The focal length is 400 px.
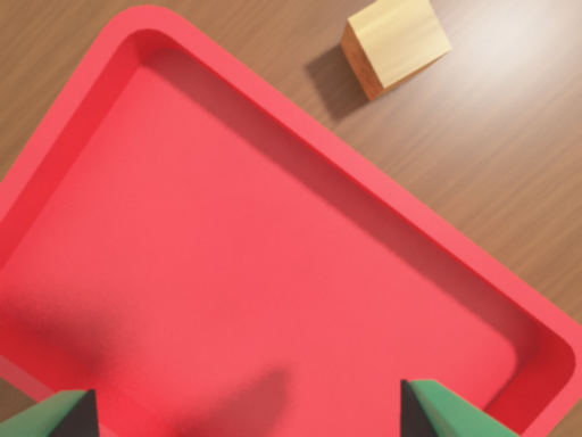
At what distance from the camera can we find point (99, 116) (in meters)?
0.13

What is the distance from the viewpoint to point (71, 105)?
11.7cm

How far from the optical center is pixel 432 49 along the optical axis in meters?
0.11

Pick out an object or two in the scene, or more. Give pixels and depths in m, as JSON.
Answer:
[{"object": "cube", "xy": [392, 43], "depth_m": 0.113}, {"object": "tray", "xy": [246, 264], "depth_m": 0.140}]

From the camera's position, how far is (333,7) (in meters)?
0.13

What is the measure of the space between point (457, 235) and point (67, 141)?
12.4 centimetres

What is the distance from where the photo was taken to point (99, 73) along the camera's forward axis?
0.380 feet

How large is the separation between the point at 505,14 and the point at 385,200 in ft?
0.25

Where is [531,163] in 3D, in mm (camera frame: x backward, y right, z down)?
(-138, 84, -19)

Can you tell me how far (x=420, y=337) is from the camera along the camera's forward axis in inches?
5.61

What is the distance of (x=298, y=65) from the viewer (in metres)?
0.14

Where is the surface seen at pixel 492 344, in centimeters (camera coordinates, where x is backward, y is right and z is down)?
(-14.3, 7.3, 4.5)

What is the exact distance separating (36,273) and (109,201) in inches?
1.48

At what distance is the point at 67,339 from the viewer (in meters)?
0.14
